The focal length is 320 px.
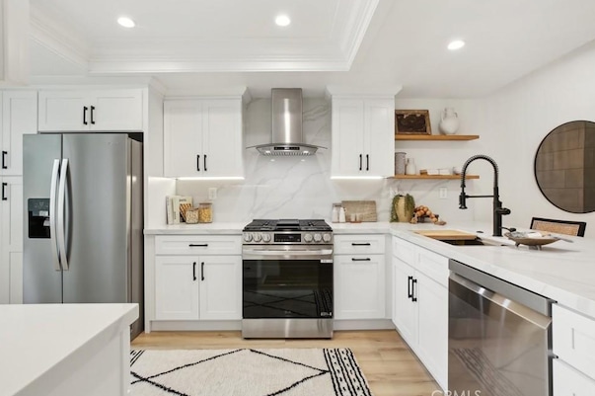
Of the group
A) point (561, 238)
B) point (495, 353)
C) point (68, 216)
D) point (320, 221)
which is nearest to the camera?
point (495, 353)

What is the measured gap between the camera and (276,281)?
9.32 feet

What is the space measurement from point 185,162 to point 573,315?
3.10 meters

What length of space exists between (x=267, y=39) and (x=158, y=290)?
2.40 m

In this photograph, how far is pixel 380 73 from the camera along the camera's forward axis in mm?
2888

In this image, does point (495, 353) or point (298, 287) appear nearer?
point (495, 353)

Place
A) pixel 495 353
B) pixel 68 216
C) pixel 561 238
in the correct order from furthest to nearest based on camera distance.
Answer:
pixel 68 216
pixel 561 238
pixel 495 353

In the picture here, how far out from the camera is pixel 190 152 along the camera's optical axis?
3.27 m

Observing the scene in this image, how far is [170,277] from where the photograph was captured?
2.93m

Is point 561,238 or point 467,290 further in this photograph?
point 561,238

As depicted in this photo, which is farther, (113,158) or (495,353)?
(113,158)

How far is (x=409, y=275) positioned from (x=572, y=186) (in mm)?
1565

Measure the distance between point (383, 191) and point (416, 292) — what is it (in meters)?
1.50

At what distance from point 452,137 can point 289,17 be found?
2.19 m

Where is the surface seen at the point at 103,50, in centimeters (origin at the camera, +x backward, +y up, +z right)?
(-268, 124, -164)

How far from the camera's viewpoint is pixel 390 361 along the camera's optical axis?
2.46m

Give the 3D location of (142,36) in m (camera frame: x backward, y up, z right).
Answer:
(-2.50, 1.27, -1.22)

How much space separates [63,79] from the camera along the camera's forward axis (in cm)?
283

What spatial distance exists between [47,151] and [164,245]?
122cm

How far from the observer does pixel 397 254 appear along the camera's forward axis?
2.81 m

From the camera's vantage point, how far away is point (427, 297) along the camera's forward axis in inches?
85.0

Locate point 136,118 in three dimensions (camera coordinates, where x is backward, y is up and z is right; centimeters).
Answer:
(-292, 72, -148)

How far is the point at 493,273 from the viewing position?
1414mm
